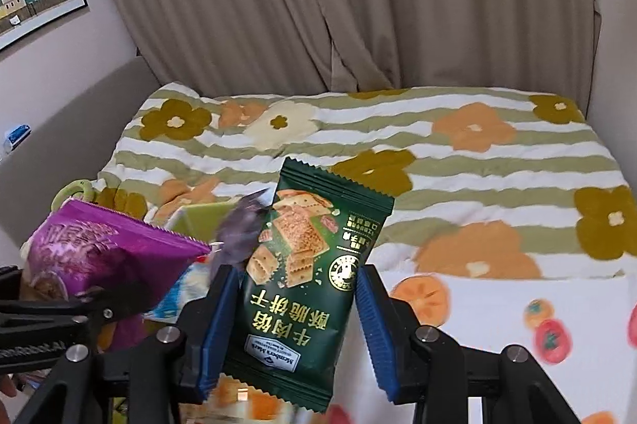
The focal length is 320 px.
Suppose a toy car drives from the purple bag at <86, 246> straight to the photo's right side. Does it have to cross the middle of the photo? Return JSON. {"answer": "yes"}
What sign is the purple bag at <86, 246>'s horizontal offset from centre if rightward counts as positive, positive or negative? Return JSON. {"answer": "negative"}
